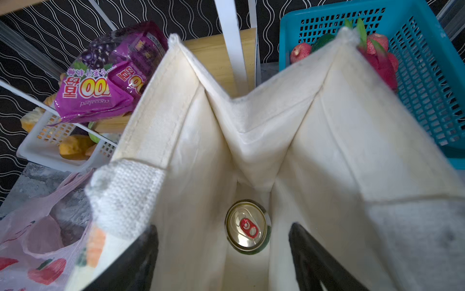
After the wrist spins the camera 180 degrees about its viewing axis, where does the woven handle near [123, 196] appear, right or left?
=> right
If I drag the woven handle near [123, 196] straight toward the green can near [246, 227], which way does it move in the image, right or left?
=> right
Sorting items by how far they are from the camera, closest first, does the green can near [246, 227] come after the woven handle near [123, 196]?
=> yes
